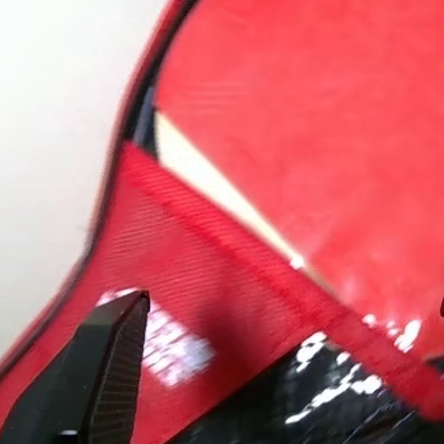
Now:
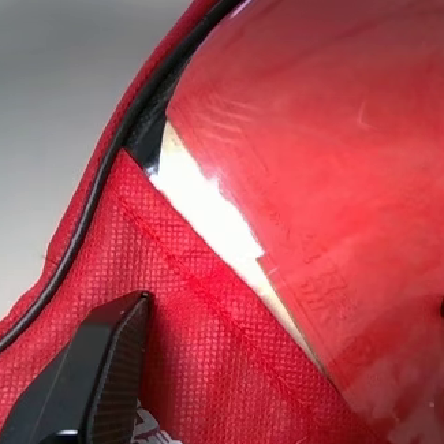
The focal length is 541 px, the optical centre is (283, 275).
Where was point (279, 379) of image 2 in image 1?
[271, 280]
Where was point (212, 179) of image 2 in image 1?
[200, 148]
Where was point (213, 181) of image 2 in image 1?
[201, 149]
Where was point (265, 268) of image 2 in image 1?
[250, 202]
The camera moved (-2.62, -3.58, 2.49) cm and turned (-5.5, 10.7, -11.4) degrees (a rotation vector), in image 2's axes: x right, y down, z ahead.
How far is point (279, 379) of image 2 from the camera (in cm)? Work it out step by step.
Match in image 1: (271, 280)
Lens distortion: small
With the camera's turn undone = (271, 280) rotated by (5.5, -10.7, 11.4) degrees = (173, 215)
Shift in y = 215 - 379 = -164 px
Pixels from centre = 215 - 275 = -60 px
Depth = (focal length * move down - pixels from centre * move ahead) / shift = (541 * (-3.58) - (-60) * 2.49) / (-164) = (-1936.78 - (-149.4)) / (-164) = -1787.38 / (-164) = 10.9 cm
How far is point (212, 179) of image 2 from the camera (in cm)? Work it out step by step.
Match in image 1: (200, 148)
Lens distortion: small
With the camera's turn undone = (200, 148) rotated by (5.5, -10.7, 11.4) degrees = (124, 59)
Shift in y = 59 - 179 = -120 px
Pixels from centre = 59 - 275 = -216 px
Depth = (focal length * move down - pixels from centre * move ahead) / shift = (541 * (-3.58) - (-216) * 2.49) / (-120) = (-1936.78 - (-537.84)) / (-120) = -1398.94 / (-120) = 11.7 cm
